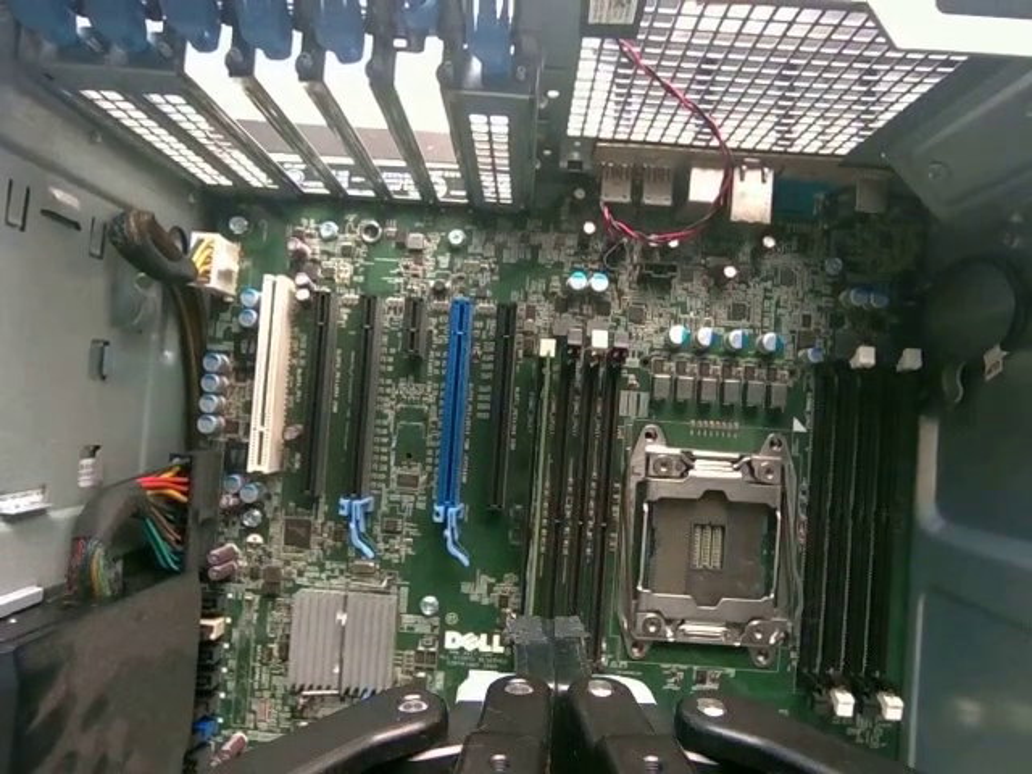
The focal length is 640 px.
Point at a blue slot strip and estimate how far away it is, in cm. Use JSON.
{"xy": [455, 405], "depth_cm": 28.1}
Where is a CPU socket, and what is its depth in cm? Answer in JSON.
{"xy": [705, 540], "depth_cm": 28.1}
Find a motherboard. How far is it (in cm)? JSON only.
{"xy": [405, 468], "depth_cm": 28.6}
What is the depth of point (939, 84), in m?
0.194
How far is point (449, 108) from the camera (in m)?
0.192
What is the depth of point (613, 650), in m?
0.282
